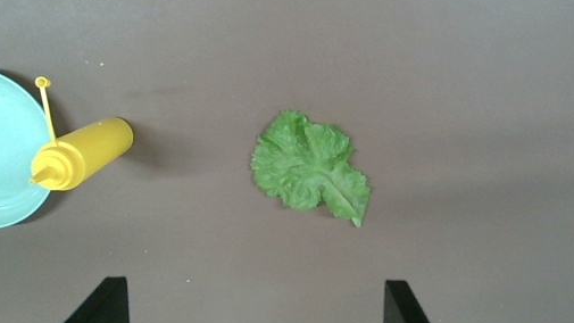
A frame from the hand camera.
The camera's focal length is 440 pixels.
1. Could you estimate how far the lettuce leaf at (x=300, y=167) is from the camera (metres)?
0.534 metres or so.
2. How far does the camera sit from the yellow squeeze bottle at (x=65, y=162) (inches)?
15.4 inches or so.
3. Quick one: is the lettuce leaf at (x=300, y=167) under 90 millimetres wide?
No
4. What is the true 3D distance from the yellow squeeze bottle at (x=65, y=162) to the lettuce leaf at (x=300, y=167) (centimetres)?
25.8 centimetres or so.
